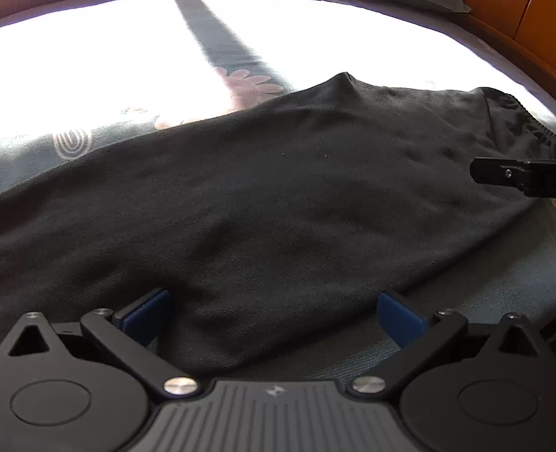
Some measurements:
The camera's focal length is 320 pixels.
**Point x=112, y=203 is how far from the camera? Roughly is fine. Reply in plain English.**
In camera coordinates, point x=112, y=203 has a depth of 17cm.

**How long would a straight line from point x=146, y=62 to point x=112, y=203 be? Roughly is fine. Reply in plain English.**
The Euclidean distance from point x=146, y=62 to point x=112, y=203 measures 23cm.

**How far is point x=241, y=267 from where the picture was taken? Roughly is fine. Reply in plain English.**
The range from the camera to point x=241, y=267 is 16cm.

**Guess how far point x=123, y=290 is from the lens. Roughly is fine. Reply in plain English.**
The camera's distance to point x=123, y=290 comes out to 14cm.

